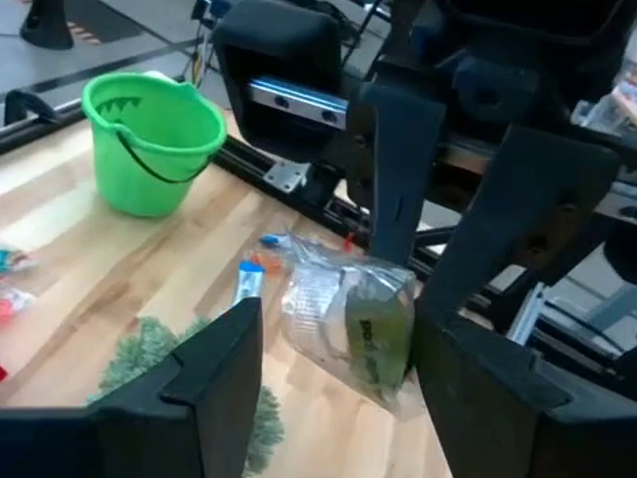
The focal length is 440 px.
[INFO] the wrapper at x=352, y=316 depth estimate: 10.3 cm
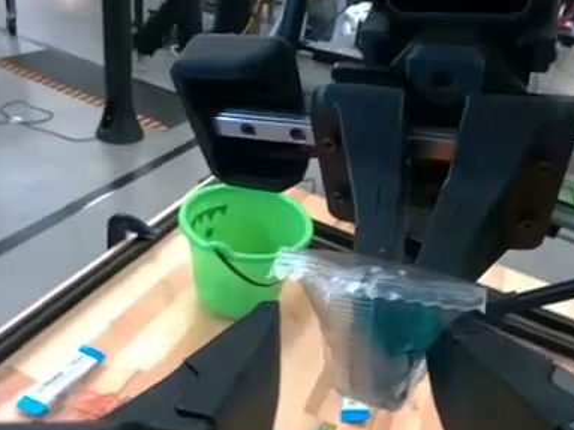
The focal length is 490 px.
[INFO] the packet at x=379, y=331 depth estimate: 9.7 cm
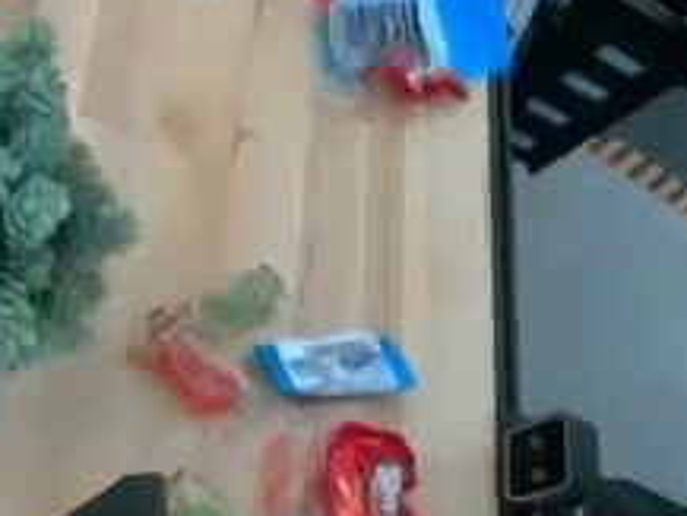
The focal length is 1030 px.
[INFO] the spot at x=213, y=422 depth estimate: 48.3 cm
